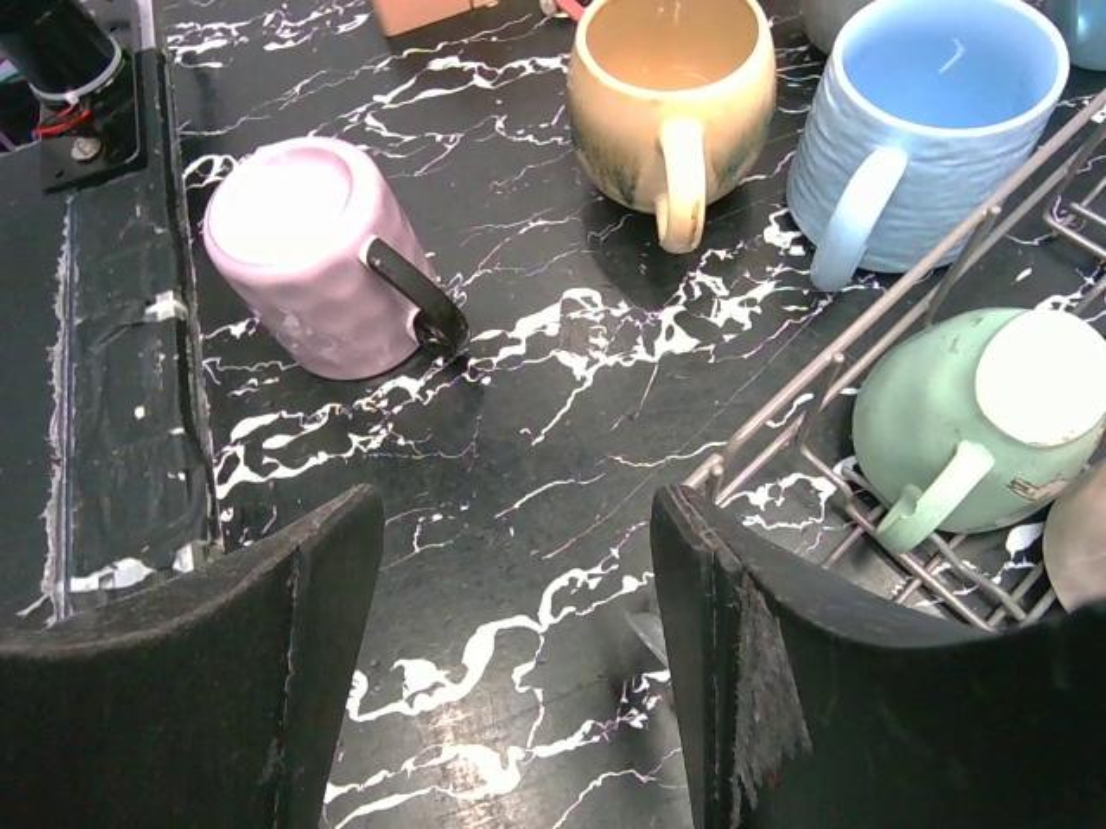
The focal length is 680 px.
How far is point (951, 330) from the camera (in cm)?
25.4
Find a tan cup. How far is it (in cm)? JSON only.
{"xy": [669, 76], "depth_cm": 35.3}
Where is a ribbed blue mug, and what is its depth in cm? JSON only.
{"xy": [939, 90], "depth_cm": 32.8}
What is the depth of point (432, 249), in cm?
38.2
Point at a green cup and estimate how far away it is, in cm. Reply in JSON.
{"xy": [977, 415], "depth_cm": 22.9}
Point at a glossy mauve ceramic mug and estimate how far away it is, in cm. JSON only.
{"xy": [308, 234], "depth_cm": 28.3}
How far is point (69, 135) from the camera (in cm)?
45.9
